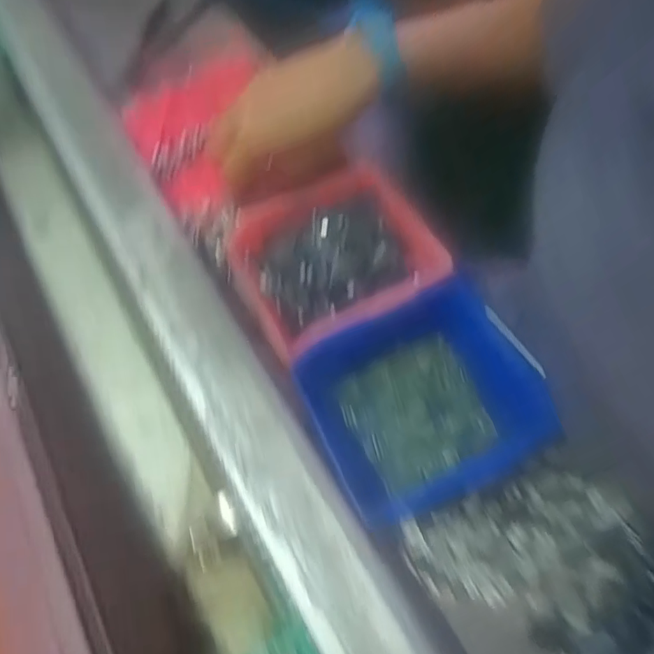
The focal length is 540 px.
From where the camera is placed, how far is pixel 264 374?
367 millimetres

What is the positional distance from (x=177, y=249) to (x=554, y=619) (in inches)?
14.38

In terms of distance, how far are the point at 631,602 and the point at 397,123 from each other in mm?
369

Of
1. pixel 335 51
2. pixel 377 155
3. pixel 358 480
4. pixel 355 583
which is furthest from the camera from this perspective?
pixel 377 155

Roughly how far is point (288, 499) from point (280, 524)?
14mm

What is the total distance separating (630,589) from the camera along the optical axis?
32.2 centimetres

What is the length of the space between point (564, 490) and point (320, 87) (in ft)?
1.098

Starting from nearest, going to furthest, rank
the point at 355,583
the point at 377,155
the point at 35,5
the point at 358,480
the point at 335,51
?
1. the point at 355,583
2. the point at 358,480
3. the point at 335,51
4. the point at 377,155
5. the point at 35,5

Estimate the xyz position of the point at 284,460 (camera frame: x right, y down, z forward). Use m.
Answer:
(-0.025, 0.079, 0.321)

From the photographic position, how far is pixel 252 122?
412 millimetres

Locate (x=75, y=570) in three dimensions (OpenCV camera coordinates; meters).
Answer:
(-0.142, 0.138, 0.307)

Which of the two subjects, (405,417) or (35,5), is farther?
(35,5)

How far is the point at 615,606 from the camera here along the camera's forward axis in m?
0.320

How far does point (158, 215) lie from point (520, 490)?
0.339 m

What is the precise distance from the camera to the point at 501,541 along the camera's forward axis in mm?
344

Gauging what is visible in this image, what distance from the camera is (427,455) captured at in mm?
365

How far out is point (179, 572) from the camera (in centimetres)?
40.2

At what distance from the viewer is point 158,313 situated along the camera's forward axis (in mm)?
374

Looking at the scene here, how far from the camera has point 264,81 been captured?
1.302 ft

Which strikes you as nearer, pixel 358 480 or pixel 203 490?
pixel 358 480

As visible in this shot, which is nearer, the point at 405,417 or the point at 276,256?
the point at 405,417

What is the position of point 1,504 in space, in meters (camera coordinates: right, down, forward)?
(-0.181, 0.099, 0.301)

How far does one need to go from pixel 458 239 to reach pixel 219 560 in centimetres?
33.9
